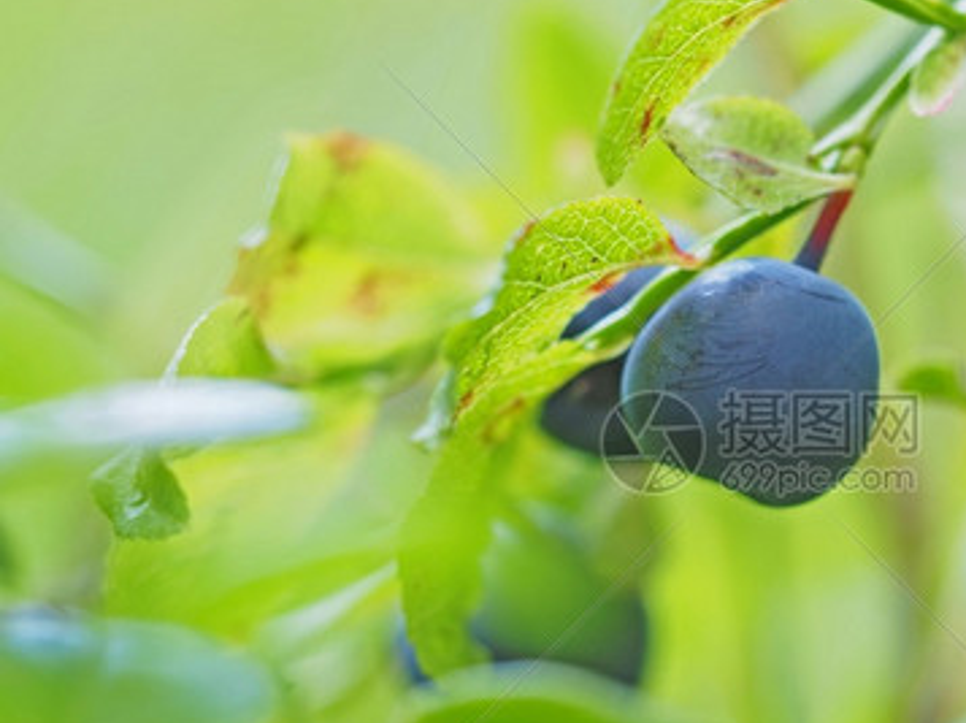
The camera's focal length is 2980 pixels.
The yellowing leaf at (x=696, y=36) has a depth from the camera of 9.2 centimetres.
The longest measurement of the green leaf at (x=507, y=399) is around 1.5 centimetres.
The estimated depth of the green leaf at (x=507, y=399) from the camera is 9.4 centimetres.
